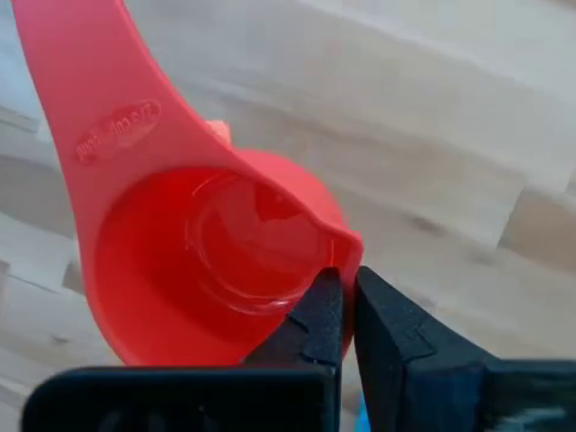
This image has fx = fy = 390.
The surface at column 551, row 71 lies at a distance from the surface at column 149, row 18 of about 23.7 centimeters.
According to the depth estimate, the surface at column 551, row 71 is 20.5 centimeters from the camera.
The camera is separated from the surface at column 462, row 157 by 21.8 centimeters.
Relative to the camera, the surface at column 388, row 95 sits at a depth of 22.2 centimeters.
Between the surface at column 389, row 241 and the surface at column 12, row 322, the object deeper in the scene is the surface at column 12, row 322.
